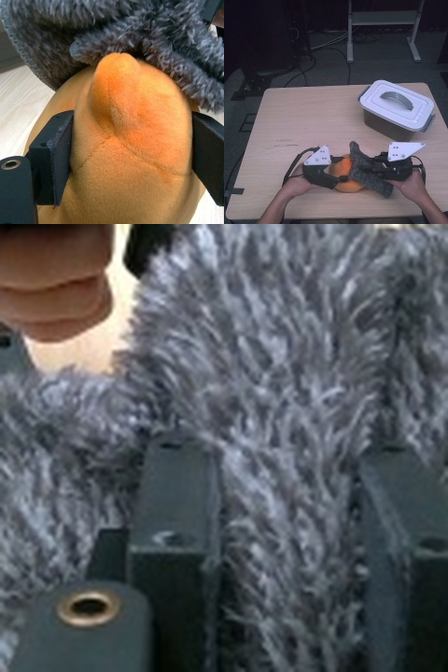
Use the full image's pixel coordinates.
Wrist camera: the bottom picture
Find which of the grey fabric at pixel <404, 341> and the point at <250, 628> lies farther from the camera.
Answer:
grey fabric at pixel <404, 341>
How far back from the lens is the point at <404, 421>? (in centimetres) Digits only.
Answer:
11.2
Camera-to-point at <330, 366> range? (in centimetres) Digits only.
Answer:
10.2
